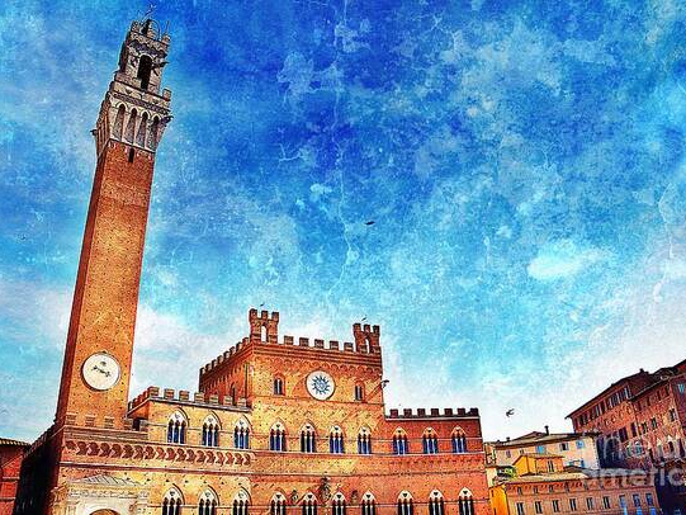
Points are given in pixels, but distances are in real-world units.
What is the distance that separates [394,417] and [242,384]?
42.5 ft

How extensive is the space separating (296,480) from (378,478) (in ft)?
22.3

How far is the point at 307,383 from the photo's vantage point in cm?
4910

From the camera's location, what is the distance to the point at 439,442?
50223mm

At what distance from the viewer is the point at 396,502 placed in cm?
4727

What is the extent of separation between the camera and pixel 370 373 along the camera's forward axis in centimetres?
5162

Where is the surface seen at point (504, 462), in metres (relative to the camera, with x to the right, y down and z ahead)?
(19.59, 24.92, 73.37)

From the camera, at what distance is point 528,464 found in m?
64.9

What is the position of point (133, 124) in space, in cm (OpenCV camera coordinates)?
(-1700, -1076, 4963)

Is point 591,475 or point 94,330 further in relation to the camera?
point 591,475

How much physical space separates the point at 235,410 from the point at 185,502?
722 centimetres

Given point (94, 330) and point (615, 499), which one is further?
point (615, 499)

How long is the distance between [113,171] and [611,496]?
5444 cm

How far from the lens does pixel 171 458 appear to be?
40797mm

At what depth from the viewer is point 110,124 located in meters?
48.5

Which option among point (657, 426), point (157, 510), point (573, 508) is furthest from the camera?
point (657, 426)

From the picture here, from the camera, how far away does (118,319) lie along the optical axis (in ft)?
139

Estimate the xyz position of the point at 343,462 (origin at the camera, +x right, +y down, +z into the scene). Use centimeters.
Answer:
(1, 1601, 4738)

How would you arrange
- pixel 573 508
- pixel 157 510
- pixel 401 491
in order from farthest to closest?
pixel 573 508 > pixel 401 491 > pixel 157 510

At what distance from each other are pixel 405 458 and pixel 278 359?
13.0 meters

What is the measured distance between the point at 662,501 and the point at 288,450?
44338 mm

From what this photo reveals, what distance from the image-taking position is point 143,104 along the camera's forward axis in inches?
1987

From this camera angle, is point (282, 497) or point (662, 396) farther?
point (662, 396)
